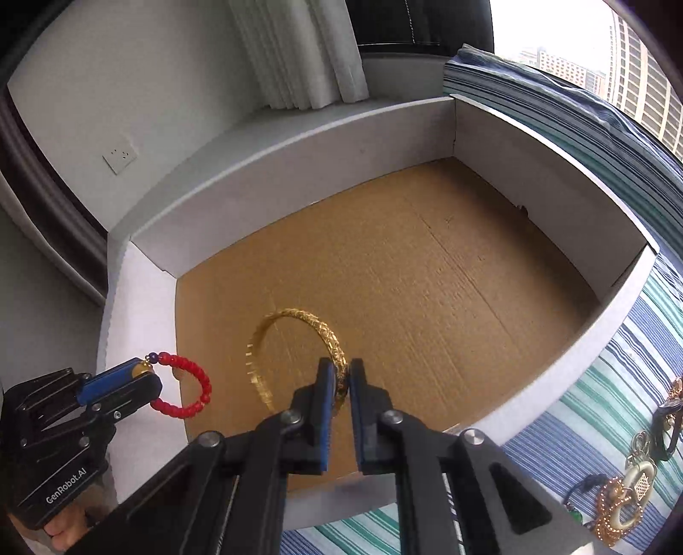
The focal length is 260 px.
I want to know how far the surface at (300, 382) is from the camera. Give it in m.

0.213 metres

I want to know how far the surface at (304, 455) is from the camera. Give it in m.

0.065 metres

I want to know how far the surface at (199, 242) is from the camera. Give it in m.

0.298 metres

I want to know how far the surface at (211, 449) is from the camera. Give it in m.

0.059 metres

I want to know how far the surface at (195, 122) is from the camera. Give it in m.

0.585 metres

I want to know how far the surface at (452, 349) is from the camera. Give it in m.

0.198 metres

